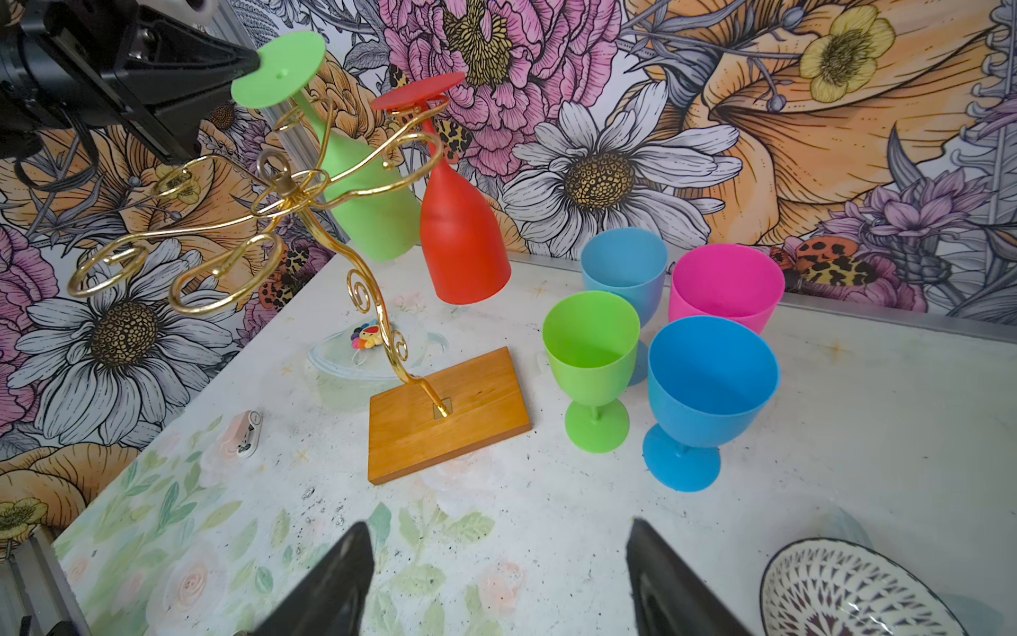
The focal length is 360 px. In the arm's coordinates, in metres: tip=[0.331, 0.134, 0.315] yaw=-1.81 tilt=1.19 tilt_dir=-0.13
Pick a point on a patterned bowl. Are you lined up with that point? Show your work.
Patterned bowl: at (835, 588)
Spot straight below the gripper: (580, 626)
Error right in the image ≈ 0.202 m
Error up in the image ≈ 0.017 m
Image right, in the arm's axes = (cos(yaw), sin(yaw)) = (cos(-1.81), sin(-1.81)) = (-0.237, -0.972)
Image up, in the arm's axes = (-sin(yaw), cos(yaw)) = (0.972, -0.237)
Move = error right * image right + error up * image up = 0.202 * (-0.237, -0.972) + 0.017 * (0.972, -0.237) = (-0.031, -0.200) m
Goal = tip + move = (0.331, 0.134) + (-0.031, -0.200) = (0.300, -0.066) m
Distance to move = sqrt((-0.031)^2 + (-0.200)^2) = 0.202 m
Lined up (within 0.02 m)? 0.202 >= 0.02, so no
